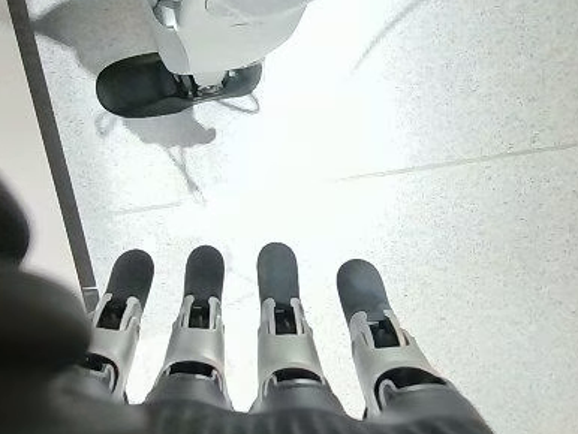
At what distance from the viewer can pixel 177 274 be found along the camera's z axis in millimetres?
537

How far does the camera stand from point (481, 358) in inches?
23.28

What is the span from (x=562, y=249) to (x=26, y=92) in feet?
1.983

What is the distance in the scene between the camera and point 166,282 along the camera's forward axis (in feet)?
1.761

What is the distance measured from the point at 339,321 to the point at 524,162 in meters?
0.266

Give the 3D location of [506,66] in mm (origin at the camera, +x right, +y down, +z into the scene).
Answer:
(220, -153, 536)

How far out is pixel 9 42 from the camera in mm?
394

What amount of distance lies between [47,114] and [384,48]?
1.210 ft

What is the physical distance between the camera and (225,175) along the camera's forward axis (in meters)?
0.525

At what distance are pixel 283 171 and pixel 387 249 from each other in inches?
6.05

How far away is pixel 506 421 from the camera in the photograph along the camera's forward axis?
609mm

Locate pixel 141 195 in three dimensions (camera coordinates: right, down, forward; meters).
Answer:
(-0.175, -0.027, 0.516)

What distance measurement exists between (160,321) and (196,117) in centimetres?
25.5

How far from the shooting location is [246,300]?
1.807 ft

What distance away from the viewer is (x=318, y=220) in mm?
545

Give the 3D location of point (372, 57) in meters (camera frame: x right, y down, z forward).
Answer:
(0.084, -0.167, 0.522)

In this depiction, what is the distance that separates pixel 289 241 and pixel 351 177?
10.0 centimetres

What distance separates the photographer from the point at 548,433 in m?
0.617
